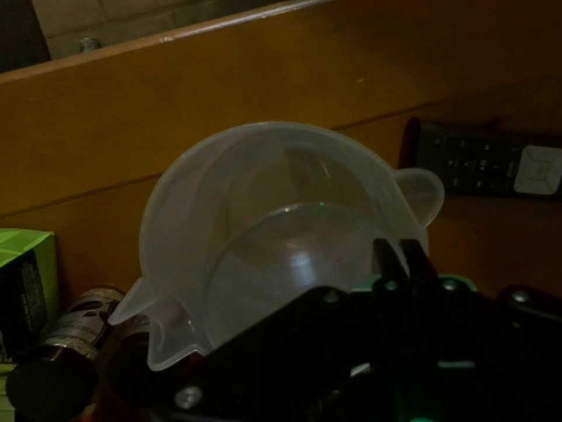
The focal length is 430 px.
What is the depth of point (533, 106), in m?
0.311
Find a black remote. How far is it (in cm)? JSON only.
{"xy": [534, 167], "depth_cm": 29.7}
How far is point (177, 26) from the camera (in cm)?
105.4
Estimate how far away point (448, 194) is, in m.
0.326
